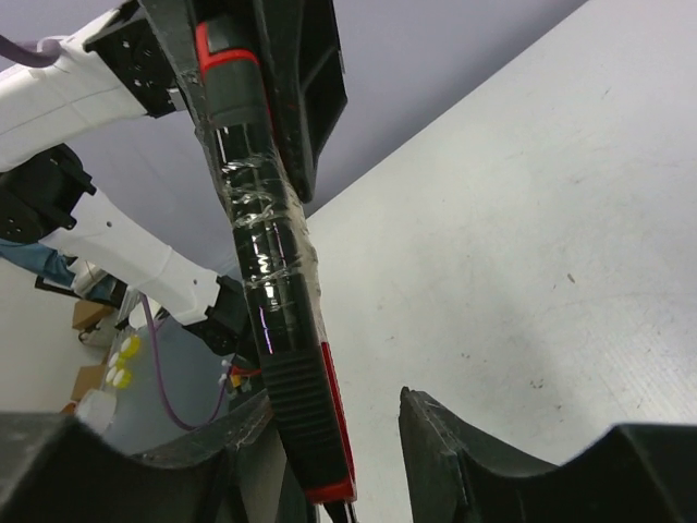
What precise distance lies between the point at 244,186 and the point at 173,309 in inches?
18.47

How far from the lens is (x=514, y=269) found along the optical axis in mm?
455

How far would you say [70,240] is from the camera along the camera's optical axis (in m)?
0.425

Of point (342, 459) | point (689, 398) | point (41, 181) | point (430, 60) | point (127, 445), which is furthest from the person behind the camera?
point (127, 445)

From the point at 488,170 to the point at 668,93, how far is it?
0.649ft

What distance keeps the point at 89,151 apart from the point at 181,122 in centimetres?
16.7

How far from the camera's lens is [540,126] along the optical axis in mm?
535

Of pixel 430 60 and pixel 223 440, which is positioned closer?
pixel 223 440

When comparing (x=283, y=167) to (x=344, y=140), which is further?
(x=344, y=140)

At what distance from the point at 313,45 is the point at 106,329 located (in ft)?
10.716

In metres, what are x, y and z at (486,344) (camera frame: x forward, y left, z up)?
(0.430, -0.141, -0.085)

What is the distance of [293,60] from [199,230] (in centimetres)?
79.6

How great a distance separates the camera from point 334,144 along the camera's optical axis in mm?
782

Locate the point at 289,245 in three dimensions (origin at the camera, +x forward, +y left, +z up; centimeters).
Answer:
(10.5, 1.4, 0.4)

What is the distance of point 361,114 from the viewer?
2.461 feet

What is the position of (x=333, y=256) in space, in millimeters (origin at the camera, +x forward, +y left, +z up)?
(665, 19, 5)

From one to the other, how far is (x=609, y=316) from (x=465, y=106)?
40.4 cm

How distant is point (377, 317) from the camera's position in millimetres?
542

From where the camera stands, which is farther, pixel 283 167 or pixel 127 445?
pixel 127 445

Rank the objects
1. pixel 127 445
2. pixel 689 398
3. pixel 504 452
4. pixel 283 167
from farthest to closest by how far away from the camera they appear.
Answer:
1. pixel 127 445
2. pixel 689 398
3. pixel 283 167
4. pixel 504 452

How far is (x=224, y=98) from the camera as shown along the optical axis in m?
0.115

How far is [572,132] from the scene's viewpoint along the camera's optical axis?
49.9 centimetres

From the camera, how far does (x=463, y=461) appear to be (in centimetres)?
7.3
